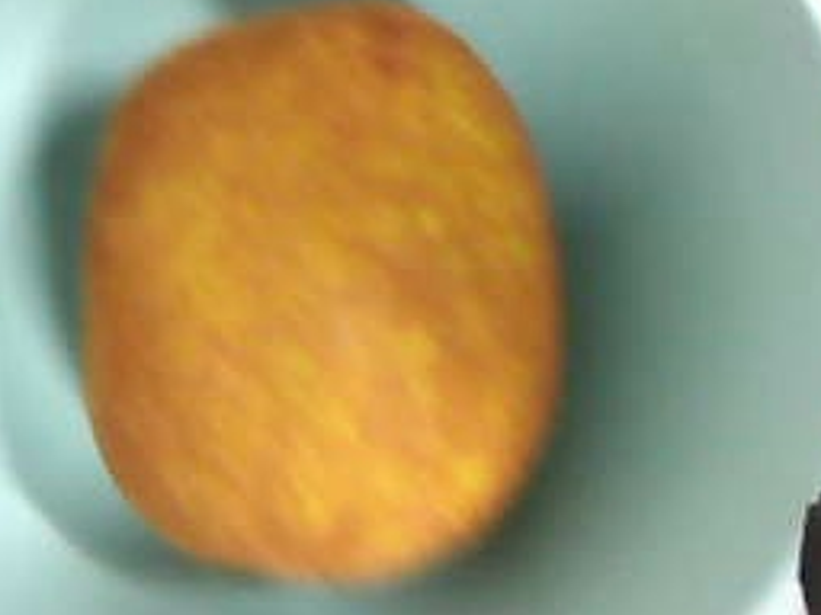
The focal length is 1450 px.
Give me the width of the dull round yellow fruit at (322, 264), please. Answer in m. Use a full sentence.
Side to side, the width of the dull round yellow fruit at (322, 264) is about 0.058 m.
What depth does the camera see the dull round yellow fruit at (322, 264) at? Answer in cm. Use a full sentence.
Seen from the camera, the dull round yellow fruit at (322, 264) lies at a depth of 16.6 cm.
